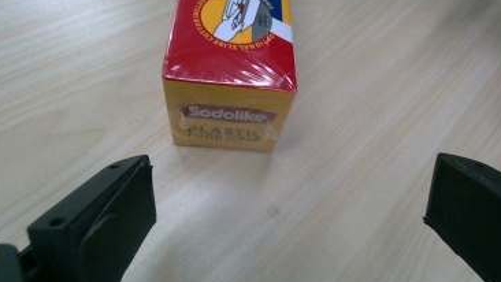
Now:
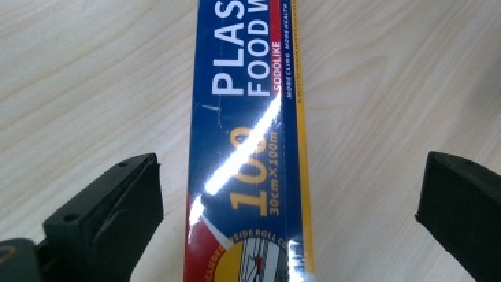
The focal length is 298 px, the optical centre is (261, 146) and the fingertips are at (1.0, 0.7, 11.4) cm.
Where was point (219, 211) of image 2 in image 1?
out of view
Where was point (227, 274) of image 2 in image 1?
[213, 10]
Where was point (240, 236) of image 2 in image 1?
out of view
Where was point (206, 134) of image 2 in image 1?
out of view
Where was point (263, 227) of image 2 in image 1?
out of view
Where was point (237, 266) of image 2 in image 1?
[222, 6]
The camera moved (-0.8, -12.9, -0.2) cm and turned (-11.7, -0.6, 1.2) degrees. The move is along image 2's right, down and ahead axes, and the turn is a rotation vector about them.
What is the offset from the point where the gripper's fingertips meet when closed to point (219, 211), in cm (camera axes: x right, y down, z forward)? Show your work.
In image 1: out of view, so can't triangulate
Depth ≈ 11.5 cm
Right of the camera = (x - centre x) * depth / focal length = (219 - 261) * 11.5 / 298 = -1.6 cm
Down from the camera = (y - centre y) * depth / focal length = (211 - 146) * 11.5 / 298 = 2.5 cm
From the fingertips = (right, down, depth) - fingertips = (-1.6, 2.5, 11.5) - (1.0, 0.7, 11.4) = (-2.6, 1.8, 0.1) cm
Would closing now pinch that exact spot? maybe
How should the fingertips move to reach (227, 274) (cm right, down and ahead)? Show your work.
In image 1: (213, 10)
Lens distortion: small
Without the rotation = (213, 10) rotated by (11.7, 0.6, -1.2) degrees = (206, -71)
Parallax in y = -71 - 274 = -345 px
Pixels from centre = -71 - 146 = -217 px
Depth = (focal length * move down - pixels from centre * move ahead) / parallax = (298 * (-12.9) - (-217) * (-0.2)) / (-345) = (-3844.2 - 43.4) / (-345) = -3887.6 / (-345) = 11.3 cm
Right of the camera = (x - centre x) * depth / focal length = (227 - 261) * 11.3 / 298 = -1.3 cm
Down from the camera = (y - centre y) * depth / focal length = (274 - 146) * 11.3 / 298 = 4.9 cm
From the fingertips = (right, down, depth) - fingertips = (-1.3, 4.9, 11.3) - (1.0, 0.7, 11.4) = (-2.3, 4.2, -0.1) cm
Would closing now pinch that exact spot? no
